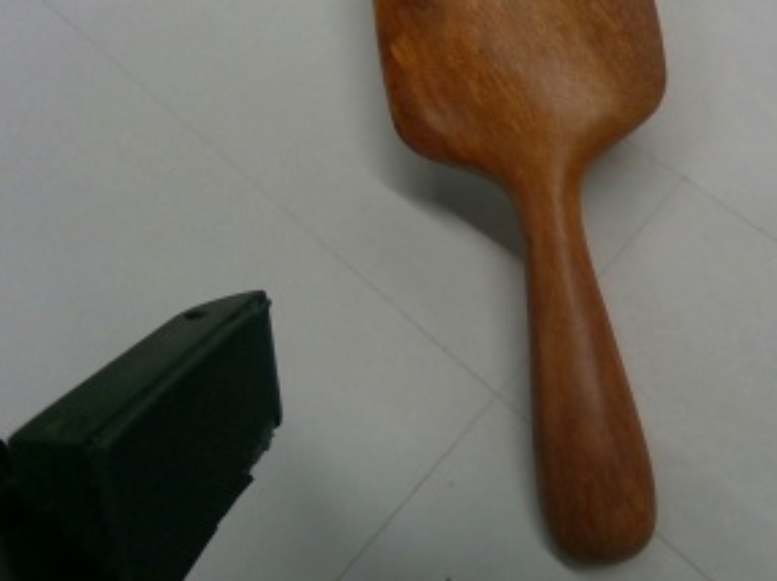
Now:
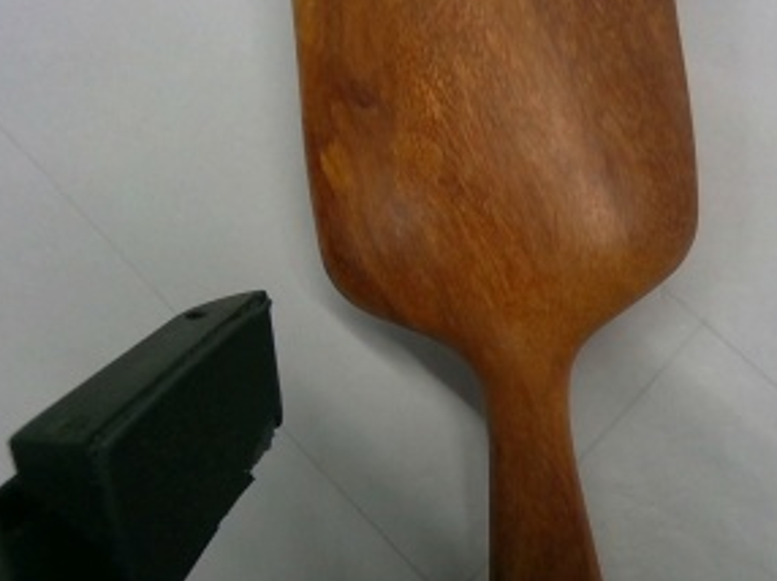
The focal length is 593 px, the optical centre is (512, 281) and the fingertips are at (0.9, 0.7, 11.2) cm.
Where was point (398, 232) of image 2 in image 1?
[450, 89]
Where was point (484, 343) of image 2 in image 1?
[516, 161]
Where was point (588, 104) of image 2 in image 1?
out of view
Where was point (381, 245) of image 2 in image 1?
[438, 100]
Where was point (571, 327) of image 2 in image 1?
[579, 147]
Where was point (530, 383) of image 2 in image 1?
[551, 188]
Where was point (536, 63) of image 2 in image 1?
out of view
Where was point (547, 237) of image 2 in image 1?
[557, 83]
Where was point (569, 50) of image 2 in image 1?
out of view
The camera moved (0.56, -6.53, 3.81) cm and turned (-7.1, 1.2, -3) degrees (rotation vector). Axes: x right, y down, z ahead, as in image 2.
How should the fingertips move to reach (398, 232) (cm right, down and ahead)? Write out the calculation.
In image 1: (450, 89)
Lens distortion: small
Corrected for the turn = (450, 89) rotated by (7.1, -1.2, 3) degrees = (447, 0)
Parallax in y = 0 - 232 = -232 px
Pixels from centre = 0 - 281 = -281 px
Depth = (focal length · move down - pixels from centre · move ahead) / parallax = (593 · (-6.53) - (-281) · 3.81) / (-232) = (-3872.29 - (-1070.61)) / (-232) = -2801.68 / (-232) = 12.1 cm
Right of the camera = (x - centre x) · depth / focal length = (398 - 512) · 12.1 / 593 = -2.3 cm
Down from the camera = (y - centre y) · depth / focal length = (232 - 281) · 12.1 / 593 = -1.0 cm
Offset = (right, down, depth) - fingertips = (-2.3, -1.0, 12.1) - (0.9, 0.7, 11.2) = (-3.2, -1.7, 0.9) cm
Is that point where the fingertips would close? maybe
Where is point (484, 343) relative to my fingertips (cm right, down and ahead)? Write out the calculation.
In image 1: (516, 161)
Lens distortion: small
Corrected for the turn = (516, 161) rotated by (7.1, -1.2, 3) degrees = (512, 82)
Parallax in y = 82 - 343 = -261 px
Pixels from centre = 82 - 281 = -199 px
Depth = (focal length · move down - pixels from centre · move ahead) / parallax = (593 · (-6.53) - (-199) · 3.81) / (-261) = (-3872.29 - (-758.19)) / (-261) = -3114.1 / (-261) = 11.9 cm
Right of the camera = (x - centre x) · depth / focal length = (484 - 512) · 11.9 / 593 = -0.6 cm
Down from the camera = (y - centre y) · depth / focal length = (343 - 281) · 11.9 / 593 = 1.2 cm
Offset = (right, down, depth) - fingertips = (-0.6, 1.2, 11.9) - (0.9, 0.7, 11.2) = (-1.5, 0.5, 0.7) cm
Is that point where the fingertips would close? yes
